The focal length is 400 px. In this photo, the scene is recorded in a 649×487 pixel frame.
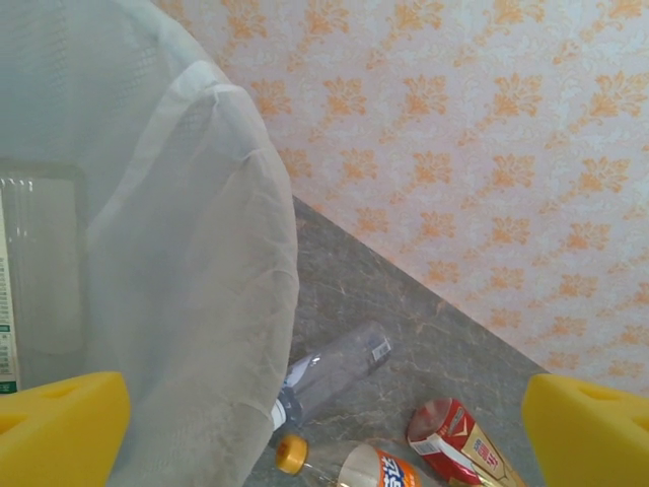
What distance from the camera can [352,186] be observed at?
561mm

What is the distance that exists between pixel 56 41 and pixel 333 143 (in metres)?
0.371

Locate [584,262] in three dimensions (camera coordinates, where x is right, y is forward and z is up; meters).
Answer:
(0.364, 0.542, -0.024)

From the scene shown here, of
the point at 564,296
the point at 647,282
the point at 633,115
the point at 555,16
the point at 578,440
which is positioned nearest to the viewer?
the point at 578,440

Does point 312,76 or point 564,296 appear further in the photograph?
point 564,296

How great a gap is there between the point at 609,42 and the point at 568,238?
0.245 meters

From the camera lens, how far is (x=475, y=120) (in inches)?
17.86

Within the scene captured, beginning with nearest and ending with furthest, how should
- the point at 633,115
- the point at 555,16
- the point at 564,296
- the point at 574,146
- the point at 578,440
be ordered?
the point at 578,440, the point at 555,16, the point at 633,115, the point at 574,146, the point at 564,296

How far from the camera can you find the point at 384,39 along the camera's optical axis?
0.422m

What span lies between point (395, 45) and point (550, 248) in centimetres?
34.1

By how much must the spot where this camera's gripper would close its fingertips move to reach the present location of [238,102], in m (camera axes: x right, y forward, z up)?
(-0.034, 0.069, 0.092)

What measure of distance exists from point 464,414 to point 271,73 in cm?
46.2

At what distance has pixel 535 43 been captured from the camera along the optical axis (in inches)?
15.23

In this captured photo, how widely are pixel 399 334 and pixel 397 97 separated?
31.1cm

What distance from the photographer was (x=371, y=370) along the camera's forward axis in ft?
1.453

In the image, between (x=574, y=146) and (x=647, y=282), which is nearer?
(x=574, y=146)

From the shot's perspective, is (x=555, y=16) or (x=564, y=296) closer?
(x=555, y=16)

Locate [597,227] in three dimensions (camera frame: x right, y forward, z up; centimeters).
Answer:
(35.3, 50.2, 2.1)

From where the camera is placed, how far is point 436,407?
0.474 m

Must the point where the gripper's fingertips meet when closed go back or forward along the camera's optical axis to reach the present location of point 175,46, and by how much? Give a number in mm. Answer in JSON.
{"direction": "forward", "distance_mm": 76}

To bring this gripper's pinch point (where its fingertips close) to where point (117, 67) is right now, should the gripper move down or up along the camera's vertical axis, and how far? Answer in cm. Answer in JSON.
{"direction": "up", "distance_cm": 11.5}

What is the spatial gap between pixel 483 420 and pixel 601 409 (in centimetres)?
56.5

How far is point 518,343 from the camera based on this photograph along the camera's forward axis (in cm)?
68.7

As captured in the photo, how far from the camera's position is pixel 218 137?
160mm

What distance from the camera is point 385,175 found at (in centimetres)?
53.4

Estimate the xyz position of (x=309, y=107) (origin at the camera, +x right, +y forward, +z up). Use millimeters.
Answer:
(-12, 498, 172)

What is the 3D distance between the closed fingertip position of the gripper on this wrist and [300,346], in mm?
378
